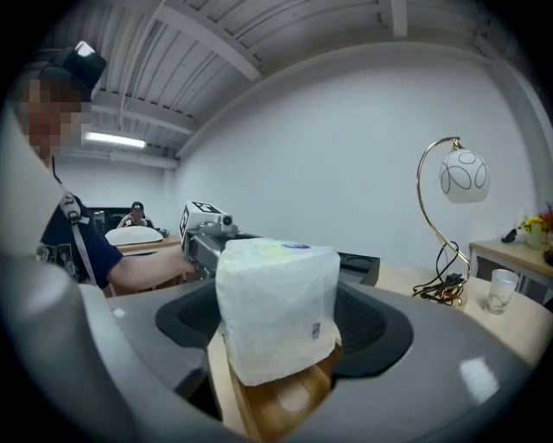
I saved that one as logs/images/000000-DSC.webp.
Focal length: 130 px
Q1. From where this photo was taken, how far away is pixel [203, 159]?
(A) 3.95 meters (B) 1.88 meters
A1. (B) 1.88 meters

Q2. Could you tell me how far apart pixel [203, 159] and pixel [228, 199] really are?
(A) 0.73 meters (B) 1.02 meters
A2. (B) 1.02 meters

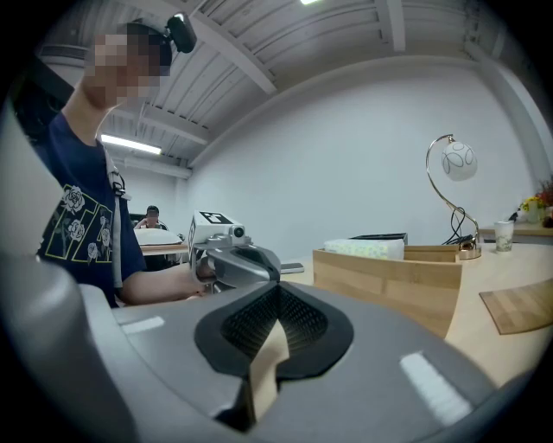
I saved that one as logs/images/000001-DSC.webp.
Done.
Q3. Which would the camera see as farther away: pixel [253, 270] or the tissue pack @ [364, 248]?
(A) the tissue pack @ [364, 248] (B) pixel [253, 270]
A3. (A) the tissue pack @ [364, 248]

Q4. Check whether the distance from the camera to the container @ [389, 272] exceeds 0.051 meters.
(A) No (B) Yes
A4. (B) Yes

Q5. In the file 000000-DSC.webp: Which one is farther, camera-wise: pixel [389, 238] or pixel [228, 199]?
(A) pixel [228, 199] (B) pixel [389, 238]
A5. (A) pixel [228, 199]

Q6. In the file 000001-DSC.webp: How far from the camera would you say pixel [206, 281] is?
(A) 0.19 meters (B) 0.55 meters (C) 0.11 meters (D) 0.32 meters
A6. (A) 0.19 meters

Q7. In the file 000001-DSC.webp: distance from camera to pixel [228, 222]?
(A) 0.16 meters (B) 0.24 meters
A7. (B) 0.24 meters

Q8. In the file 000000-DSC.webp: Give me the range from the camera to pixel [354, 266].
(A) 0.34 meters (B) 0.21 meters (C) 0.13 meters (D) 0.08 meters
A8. (A) 0.34 meters

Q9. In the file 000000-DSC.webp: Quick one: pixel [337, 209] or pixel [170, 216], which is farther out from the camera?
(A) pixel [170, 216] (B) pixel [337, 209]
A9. (A) pixel [170, 216]

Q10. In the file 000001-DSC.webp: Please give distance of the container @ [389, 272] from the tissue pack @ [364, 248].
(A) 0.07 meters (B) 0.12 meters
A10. (A) 0.07 meters

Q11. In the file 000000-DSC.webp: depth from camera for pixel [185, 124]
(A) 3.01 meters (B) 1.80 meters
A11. (B) 1.80 meters

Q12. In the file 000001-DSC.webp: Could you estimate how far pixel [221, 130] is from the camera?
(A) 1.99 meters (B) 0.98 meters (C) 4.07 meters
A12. (A) 1.99 meters

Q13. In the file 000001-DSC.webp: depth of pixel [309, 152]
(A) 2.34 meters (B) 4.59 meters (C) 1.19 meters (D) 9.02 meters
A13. (C) 1.19 meters

